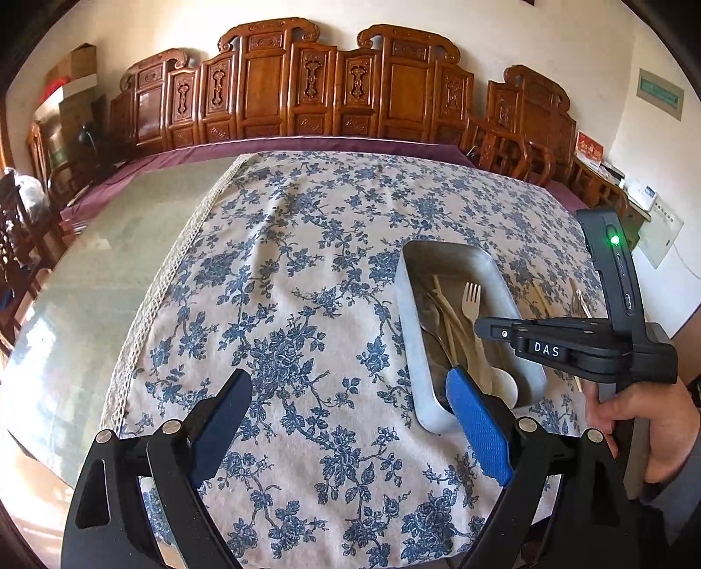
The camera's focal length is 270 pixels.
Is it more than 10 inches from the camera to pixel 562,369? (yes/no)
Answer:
No.
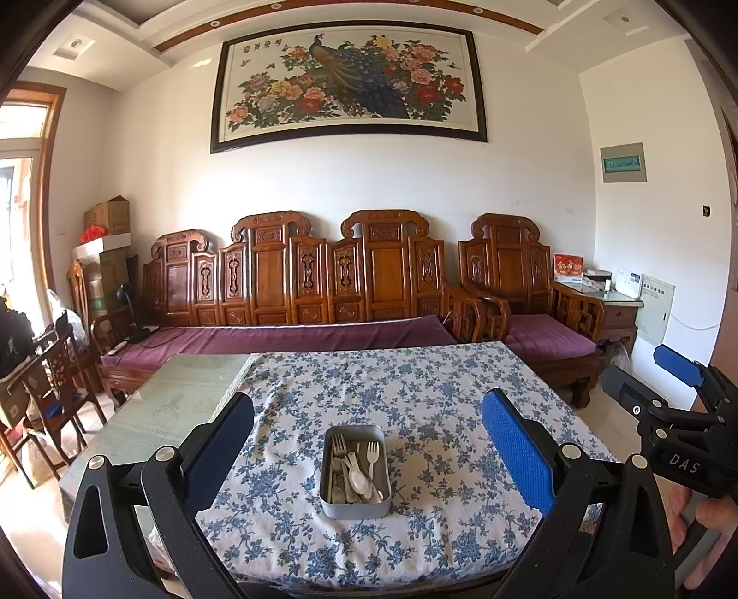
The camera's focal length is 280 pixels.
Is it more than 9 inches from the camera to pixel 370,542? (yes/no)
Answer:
Yes.
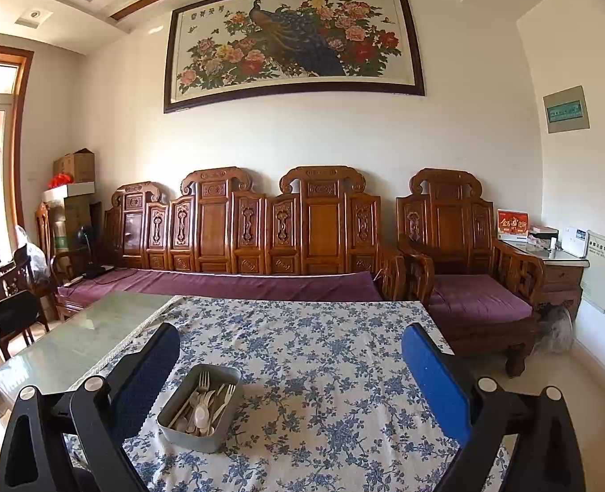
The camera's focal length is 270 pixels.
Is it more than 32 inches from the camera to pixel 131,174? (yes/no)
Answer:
Yes.
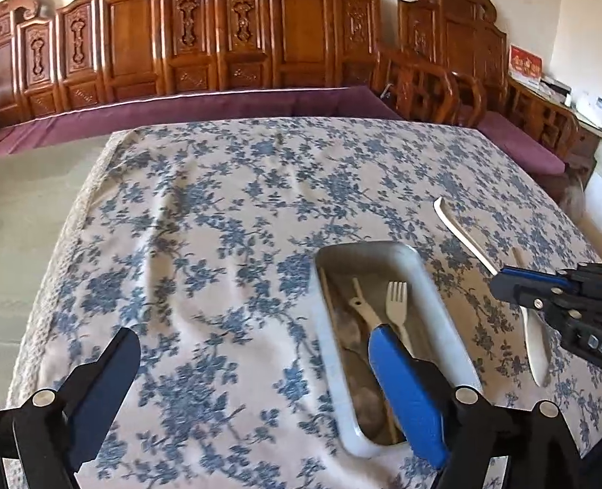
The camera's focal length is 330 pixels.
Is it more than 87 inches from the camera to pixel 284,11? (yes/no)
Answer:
No.
